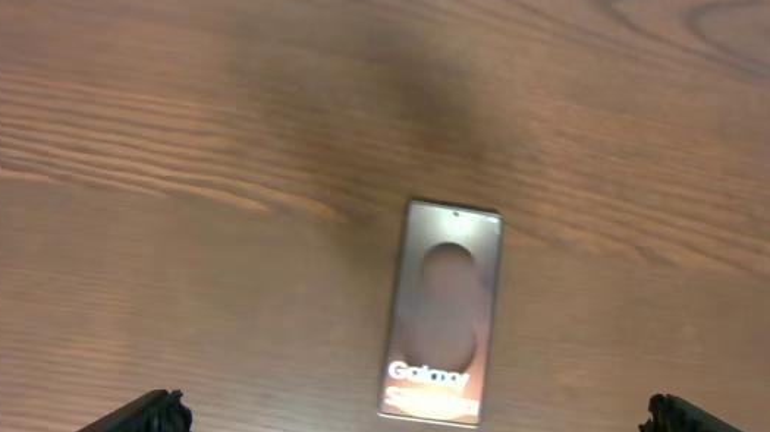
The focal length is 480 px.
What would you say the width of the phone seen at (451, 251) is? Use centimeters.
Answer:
7.6 cm
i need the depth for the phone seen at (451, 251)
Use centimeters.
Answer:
37.6 cm
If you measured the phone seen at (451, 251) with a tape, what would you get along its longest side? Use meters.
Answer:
0.164 m
